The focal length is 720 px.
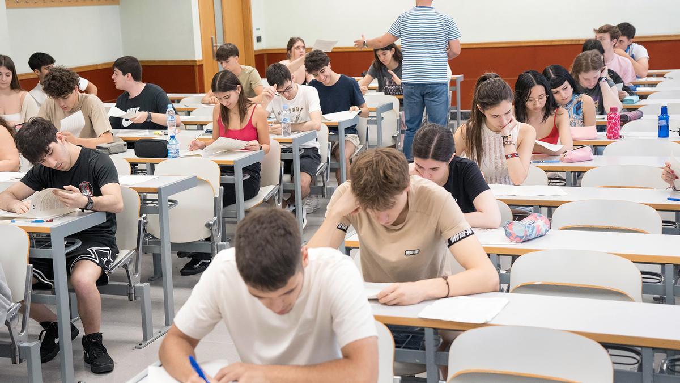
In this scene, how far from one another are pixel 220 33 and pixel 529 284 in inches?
362

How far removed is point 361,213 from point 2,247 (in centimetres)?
164

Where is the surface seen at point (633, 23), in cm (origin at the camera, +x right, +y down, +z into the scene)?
(431, -246, 1059)

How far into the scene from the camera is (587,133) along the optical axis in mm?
5000

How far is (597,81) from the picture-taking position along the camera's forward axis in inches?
230

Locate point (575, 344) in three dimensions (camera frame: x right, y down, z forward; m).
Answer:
(0.60, 0.39, 1.84)

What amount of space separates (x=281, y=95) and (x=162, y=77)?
5.35 metres

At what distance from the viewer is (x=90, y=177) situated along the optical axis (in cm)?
352

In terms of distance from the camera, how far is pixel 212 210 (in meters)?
4.24

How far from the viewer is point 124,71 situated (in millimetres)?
5691

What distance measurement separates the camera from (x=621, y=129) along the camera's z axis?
5371mm

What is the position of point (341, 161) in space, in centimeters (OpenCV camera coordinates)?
(2, -25, 620)

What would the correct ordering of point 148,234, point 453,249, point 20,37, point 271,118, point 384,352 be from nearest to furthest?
point 384,352 → point 453,249 → point 148,234 → point 271,118 → point 20,37

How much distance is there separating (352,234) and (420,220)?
69 cm

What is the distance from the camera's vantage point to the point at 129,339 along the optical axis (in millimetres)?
3787

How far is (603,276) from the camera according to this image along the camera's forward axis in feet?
8.08

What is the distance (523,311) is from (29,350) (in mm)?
2023

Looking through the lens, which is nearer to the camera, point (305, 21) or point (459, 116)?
point (459, 116)

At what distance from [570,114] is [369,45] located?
2089mm

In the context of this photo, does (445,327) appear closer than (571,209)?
Yes

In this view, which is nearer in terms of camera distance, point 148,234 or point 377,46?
point 148,234

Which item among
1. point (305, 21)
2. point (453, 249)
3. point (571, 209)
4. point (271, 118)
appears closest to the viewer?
point (453, 249)

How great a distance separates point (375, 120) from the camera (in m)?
6.72
